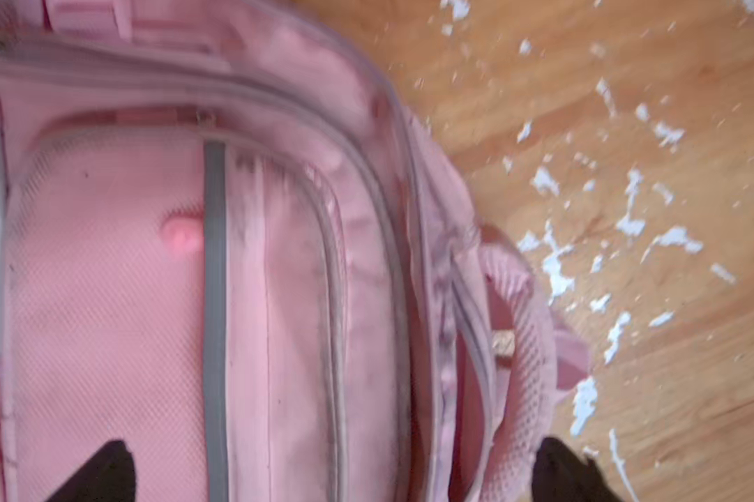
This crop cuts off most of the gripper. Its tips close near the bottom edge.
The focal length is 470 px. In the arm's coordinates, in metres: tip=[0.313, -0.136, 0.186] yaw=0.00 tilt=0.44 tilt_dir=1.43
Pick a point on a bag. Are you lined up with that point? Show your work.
Bag: pixel (51, 204)
Going straight down, the gripper lands at: (307, 320)
Gap right in the picture ≈ -0.112 m
Gap up in the picture ≈ 0.044 m
Picture right, in the arm's axes = (cos(yaw), sin(yaw)) = (cos(0.00), sin(0.00)) = (1.000, 0.000)
Picture up, in the arm's axes = (-sin(yaw), cos(yaw)) = (0.000, 1.000)
Move = gap right × picture right + gap up × picture up = -0.112 × (1.000, 0.000) + 0.044 × (0.000, 1.000) = (-0.112, 0.044) m
Goal = tip + move = (0.313, -0.136) + (-0.112, 0.044) = (0.201, -0.092) m
Distance to move = √((-0.112)² + 0.044²) = 0.120 m
Lined up (within 0.02 m)? 0.120 ≥ 0.02, so no
